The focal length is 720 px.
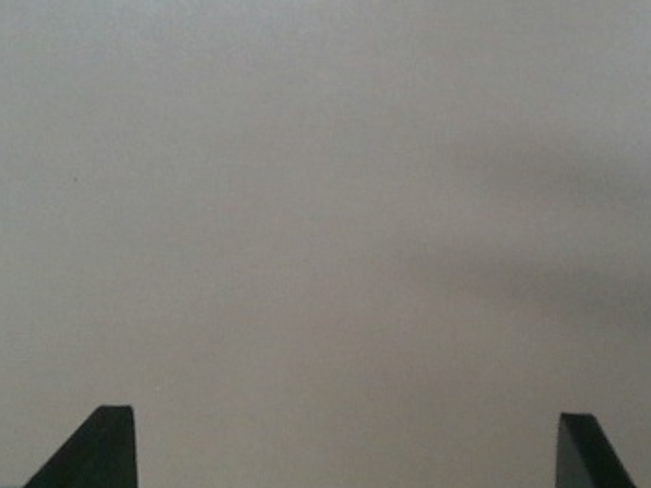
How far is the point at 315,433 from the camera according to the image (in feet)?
2.132

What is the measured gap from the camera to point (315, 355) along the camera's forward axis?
24.84 inches

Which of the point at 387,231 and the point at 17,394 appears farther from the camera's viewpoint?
the point at 17,394

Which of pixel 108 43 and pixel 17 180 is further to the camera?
pixel 17 180

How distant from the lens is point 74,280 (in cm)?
63.4

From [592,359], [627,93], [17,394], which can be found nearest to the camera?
[627,93]

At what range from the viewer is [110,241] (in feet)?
2.037

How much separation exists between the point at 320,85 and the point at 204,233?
0.158 meters

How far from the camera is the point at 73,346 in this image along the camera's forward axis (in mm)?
650

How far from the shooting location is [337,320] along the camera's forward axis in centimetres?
62.0

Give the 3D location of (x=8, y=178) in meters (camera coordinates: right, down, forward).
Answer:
(-0.261, -0.056, 0.615)

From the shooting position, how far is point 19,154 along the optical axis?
609mm

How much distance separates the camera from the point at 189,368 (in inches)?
25.41

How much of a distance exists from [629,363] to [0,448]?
1.840 ft

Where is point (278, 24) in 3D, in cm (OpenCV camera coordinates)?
(-3.7, -17.3, 56.0)

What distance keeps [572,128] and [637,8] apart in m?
0.106

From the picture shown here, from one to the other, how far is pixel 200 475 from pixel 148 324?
0.487 ft

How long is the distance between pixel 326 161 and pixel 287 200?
0.151 ft

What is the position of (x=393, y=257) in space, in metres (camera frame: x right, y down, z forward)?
(0.057, 0.011, 0.601)

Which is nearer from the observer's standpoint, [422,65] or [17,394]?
[422,65]

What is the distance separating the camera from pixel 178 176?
600 mm

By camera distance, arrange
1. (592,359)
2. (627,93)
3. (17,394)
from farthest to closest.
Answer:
1. (17,394)
2. (592,359)
3. (627,93)

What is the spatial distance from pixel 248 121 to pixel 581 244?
293 millimetres
